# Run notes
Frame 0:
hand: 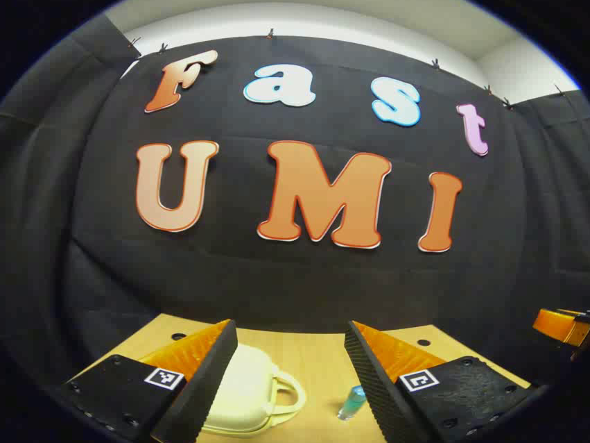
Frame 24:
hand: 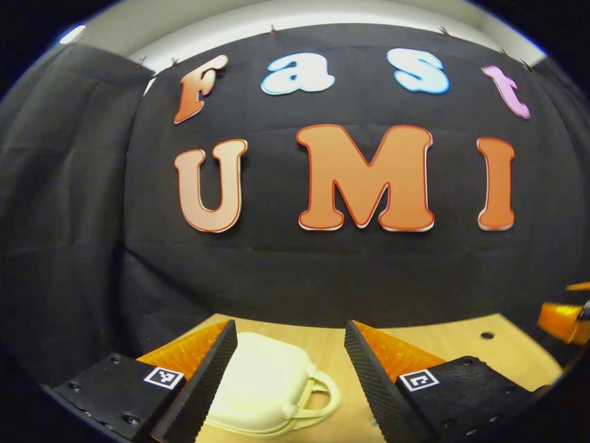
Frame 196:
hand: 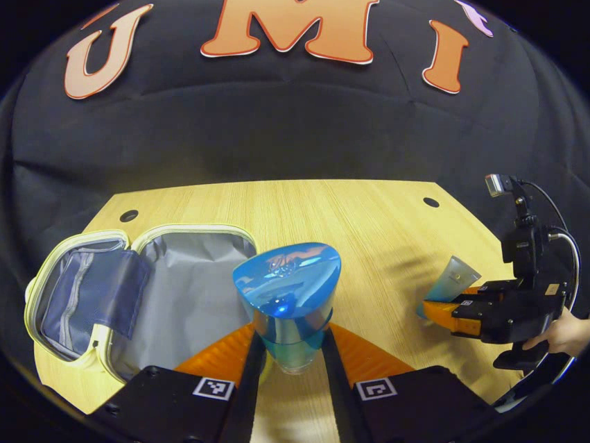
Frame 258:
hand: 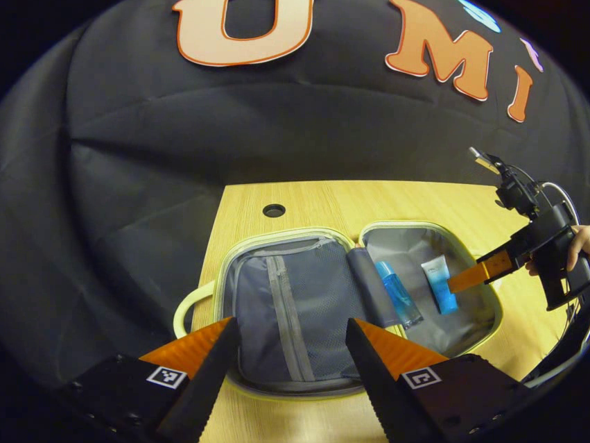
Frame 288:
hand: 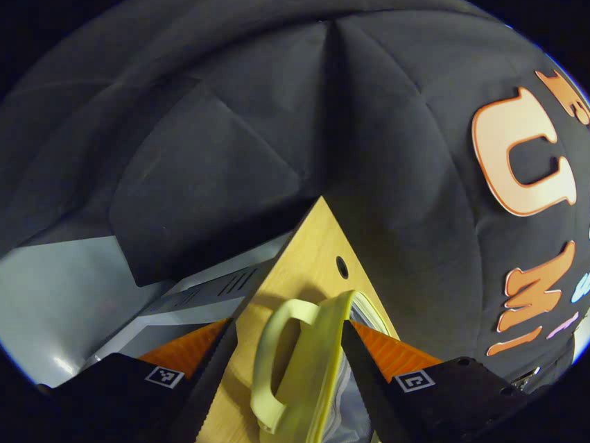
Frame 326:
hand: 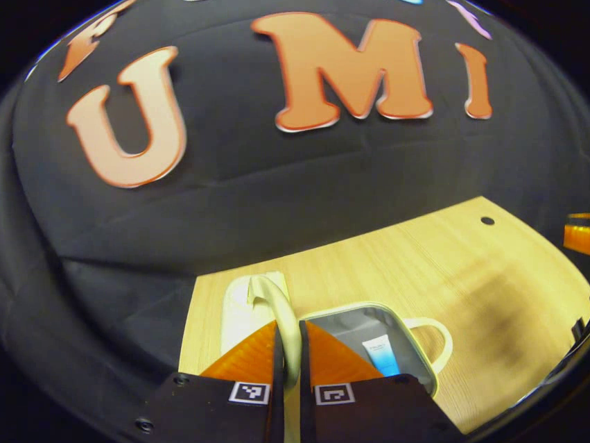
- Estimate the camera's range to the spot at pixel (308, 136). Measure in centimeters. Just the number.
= 40.7
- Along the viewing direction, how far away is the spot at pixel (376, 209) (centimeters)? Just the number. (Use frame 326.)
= 55.4
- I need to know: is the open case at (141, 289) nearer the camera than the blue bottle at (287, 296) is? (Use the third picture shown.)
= No.
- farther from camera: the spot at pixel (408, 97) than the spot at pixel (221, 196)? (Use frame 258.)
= No.
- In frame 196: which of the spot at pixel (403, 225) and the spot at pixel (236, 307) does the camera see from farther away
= spot at pixel (403, 225)
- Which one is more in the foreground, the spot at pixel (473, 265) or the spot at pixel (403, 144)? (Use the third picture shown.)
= spot at pixel (473, 265)
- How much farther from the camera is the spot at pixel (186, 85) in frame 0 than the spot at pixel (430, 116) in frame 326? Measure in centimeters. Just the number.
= 19.1
